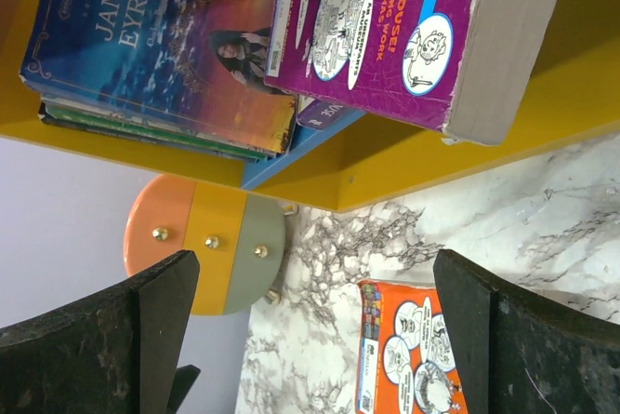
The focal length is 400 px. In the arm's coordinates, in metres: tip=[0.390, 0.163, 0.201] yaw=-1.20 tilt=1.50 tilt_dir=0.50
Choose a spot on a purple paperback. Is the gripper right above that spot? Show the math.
Purple paperback: pixel (368, 36)
Where the gripper would land: (610, 319)
Error right in the image: about 0.046 m (measured parallel to the ground, though from here the point appears left of the landing spot)
Error up in the image: about 0.070 m
Image right, in the arm's axes = (cos(yaw), sin(yaw)) = (cos(-1.20), sin(-1.20)) = (0.362, -0.932)
Image up, in the arm's axes = (-sin(yaw), cos(yaw)) = (0.932, 0.362)
Move = error right * image right + error up * image up = 0.046 * (0.362, -0.932) + 0.070 * (0.932, 0.362) = (0.082, -0.018) m
Goal = tip + move = (0.390, 0.163) + (0.082, -0.018) = (0.472, 0.145) m
Length of the move = sqrt(0.082^2 + (-0.018)^2) = 0.084 m
Lined up (within 0.02 m)? 0.084 >= 0.02, so no
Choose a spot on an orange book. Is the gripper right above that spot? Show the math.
Orange book: pixel (409, 390)
Where the gripper would land: (610, 319)
Error right in the image: about -0.157 m
Error up in the image: about -0.020 m
Image right, in the arm's axes = (cos(yaw), sin(yaw)) = (cos(-1.20), sin(-1.20)) = (0.362, -0.932)
Image up, in the arm's axes = (-sin(yaw), cos(yaw)) = (0.932, 0.362)
Move = error right * image right + error up * image up = -0.157 * (0.362, -0.932) + (-0.020) * (0.932, 0.362) = (-0.075, 0.139) m
Goal = tip + move = (0.390, 0.163) + (-0.075, 0.139) = (0.315, 0.302) m
Length of the move = sqrt((-0.075)^2 + 0.139^2) = 0.158 m
Lined up (within 0.02 m)? 0.158 >= 0.02, so no
